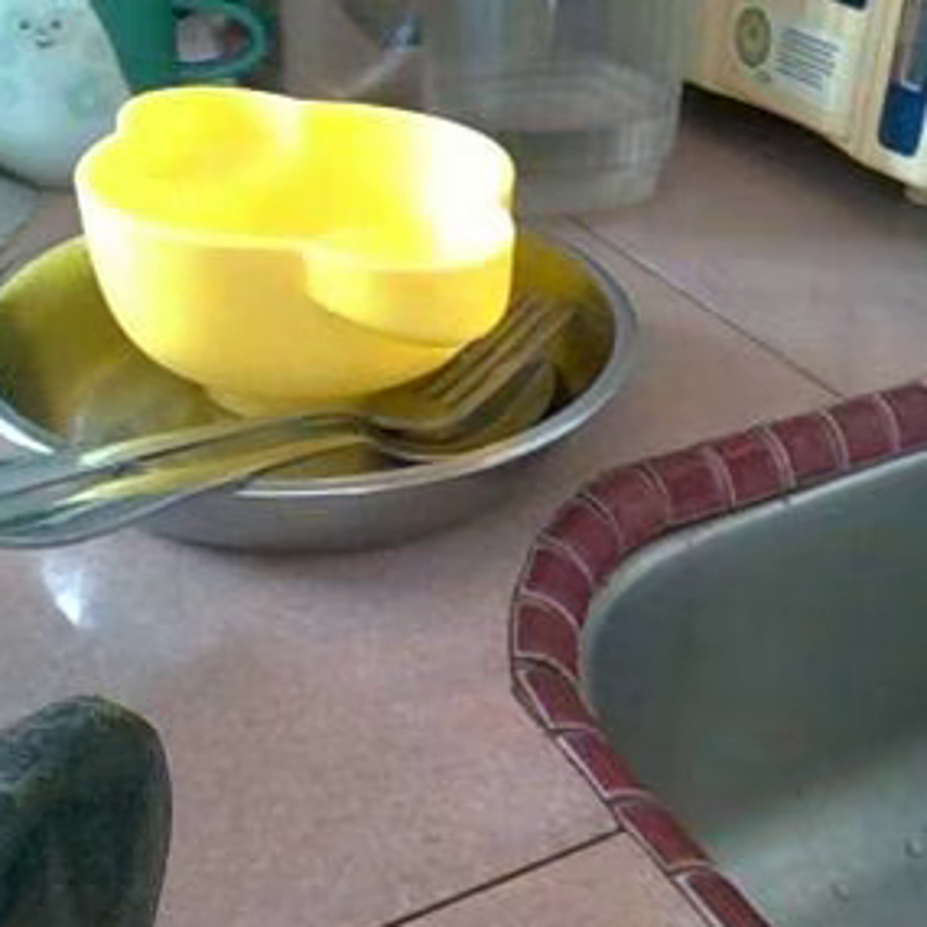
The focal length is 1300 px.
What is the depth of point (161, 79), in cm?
44.4
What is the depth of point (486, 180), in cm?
32.9
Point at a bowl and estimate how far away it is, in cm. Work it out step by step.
Position in the image: (294, 252)
Opposite edges: (89, 248), (512, 248)
Apparent size = 512 - 89 = 423 px
Physical size ≈ 10.0 cm
Depth = focal length · physical size / apparent size = 1300 · 10.0 / 423 = 30.7 cm
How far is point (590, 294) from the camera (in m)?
0.334
